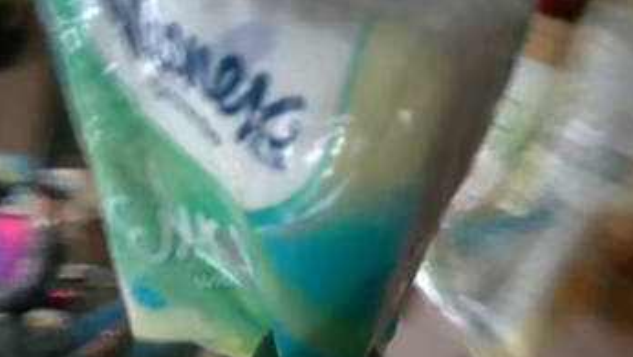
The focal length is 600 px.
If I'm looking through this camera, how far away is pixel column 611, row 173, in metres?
0.301
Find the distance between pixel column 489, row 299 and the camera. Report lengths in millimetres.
361
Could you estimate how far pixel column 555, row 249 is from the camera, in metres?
0.329
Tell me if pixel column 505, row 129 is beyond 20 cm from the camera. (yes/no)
Yes
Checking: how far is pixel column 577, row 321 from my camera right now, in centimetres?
31.5
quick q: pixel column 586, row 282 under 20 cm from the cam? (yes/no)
No
